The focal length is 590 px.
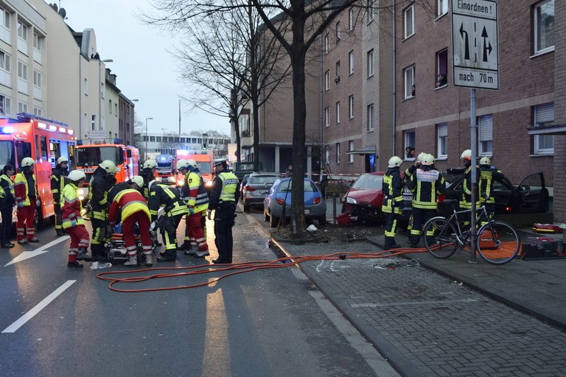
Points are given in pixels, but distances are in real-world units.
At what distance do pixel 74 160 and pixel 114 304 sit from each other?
1402 cm

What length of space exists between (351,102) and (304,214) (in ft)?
71.1

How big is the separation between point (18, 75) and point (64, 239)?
29.0 meters

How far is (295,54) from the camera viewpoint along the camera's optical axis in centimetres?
1369

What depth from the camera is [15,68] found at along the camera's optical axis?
37785mm

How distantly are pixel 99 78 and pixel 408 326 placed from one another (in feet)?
137

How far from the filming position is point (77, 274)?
9.35m

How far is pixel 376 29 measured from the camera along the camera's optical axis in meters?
29.1

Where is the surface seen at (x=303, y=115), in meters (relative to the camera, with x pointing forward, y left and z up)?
(13.57, -0.47, 1.69)

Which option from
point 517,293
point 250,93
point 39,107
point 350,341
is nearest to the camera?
point 350,341

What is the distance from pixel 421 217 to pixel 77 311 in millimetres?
6089

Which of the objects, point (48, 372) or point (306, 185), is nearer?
point (48, 372)

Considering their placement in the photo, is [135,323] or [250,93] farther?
[250,93]

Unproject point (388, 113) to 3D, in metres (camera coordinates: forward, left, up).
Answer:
(28.34, -5.12, 3.62)

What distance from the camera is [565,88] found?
13.1m

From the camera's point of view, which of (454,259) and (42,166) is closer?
(454,259)

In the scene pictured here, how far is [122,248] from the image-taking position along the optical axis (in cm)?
1015

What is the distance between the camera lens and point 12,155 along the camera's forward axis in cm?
1441

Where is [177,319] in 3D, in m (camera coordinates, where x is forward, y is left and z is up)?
(6.52, 1.16, -1.45)

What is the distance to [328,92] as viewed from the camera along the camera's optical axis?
40318 mm

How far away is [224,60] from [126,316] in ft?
84.1

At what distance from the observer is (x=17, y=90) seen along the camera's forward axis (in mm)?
38176

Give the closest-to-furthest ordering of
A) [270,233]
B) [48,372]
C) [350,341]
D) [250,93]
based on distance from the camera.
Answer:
1. [48,372]
2. [350,341]
3. [270,233]
4. [250,93]
